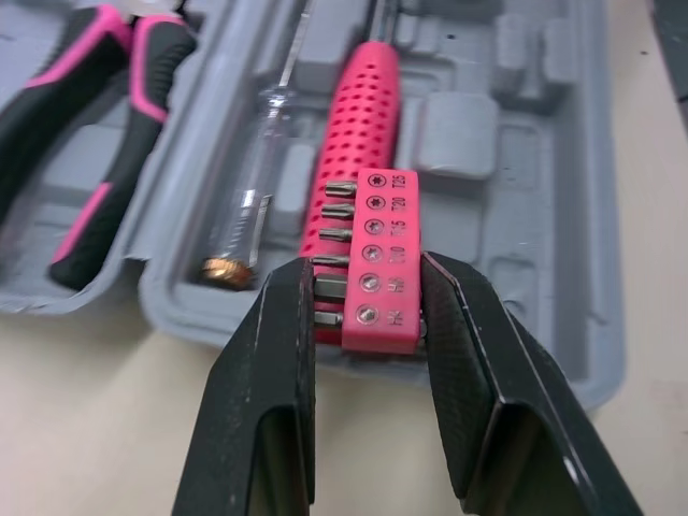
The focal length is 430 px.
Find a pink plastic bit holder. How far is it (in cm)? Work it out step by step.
Position in the image: (370, 242)
Edges: (349, 259), (419, 262)
Apparent size = √((419 − 349)² + (262 − 259)²) = 70 px
True size ≈ 1.6 cm
Depth = focal length × true size ÷ apparent size = 430 × 1.6 ÷ 70 = 9.8 cm
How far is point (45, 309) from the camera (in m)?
0.116
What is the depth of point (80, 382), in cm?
12.5
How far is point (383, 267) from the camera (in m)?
0.094
